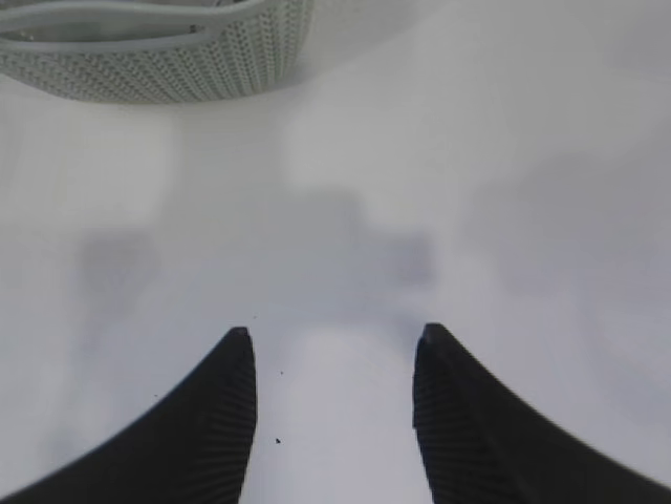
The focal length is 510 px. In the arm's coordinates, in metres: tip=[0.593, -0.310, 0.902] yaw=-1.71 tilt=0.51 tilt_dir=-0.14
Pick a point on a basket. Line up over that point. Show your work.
Basket: at (243, 46)
Where the gripper would land: (327, 308)
Offset right in the image ≈ -0.030 m
Offset up in the image ≈ 0.100 m
Image right, in the arm's axes = (cos(yaw), sin(yaw)) = (cos(-1.71), sin(-1.71)) = (-0.139, -0.990)
Image up, in the arm's axes = (-sin(yaw), cos(yaw)) = (0.990, -0.139)
Move = offset right · image right + offset up · image up = -0.030 · (-0.139, -0.990) + 0.100 · (0.990, -0.139) = (0.103, 0.016) m
Target = tip + move = (0.593, -0.310) + (0.103, 0.016) = (0.696, -0.294) m
Distance to move = √(0.103² + 0.016²) = 0.104 m
Lined up to begin with (within 0.02 m)? 0.104 ≥ 0.02, so no
